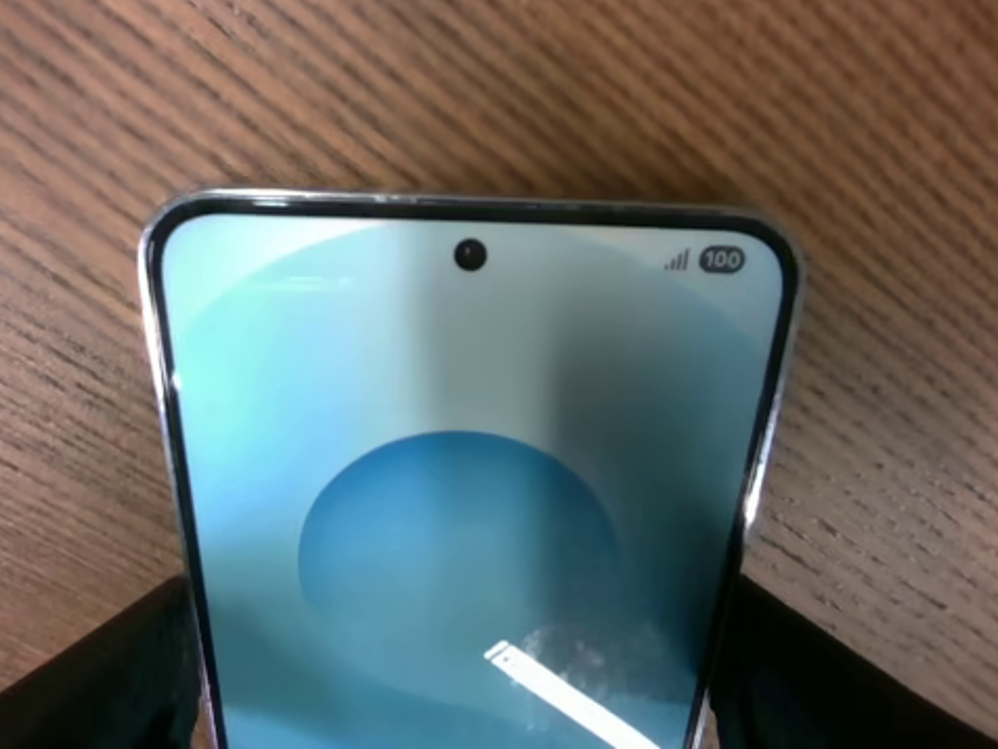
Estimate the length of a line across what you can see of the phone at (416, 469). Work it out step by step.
Real size ≈ 7.1 cm
Edges: (170, 469), (762, 469)
Apparent size = 762 - 170 = 592 px
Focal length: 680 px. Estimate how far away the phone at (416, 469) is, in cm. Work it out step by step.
Depth = focal length × real size / apparent size = 680 × 7.1 / 592 = 8.2 cm
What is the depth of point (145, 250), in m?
0.078
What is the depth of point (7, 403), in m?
0.089
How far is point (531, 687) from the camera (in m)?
0.090
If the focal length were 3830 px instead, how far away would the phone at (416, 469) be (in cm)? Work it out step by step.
Depth = focal length × real size / apparent size = 3830 × 7.1 / 592 = 45.9 cm
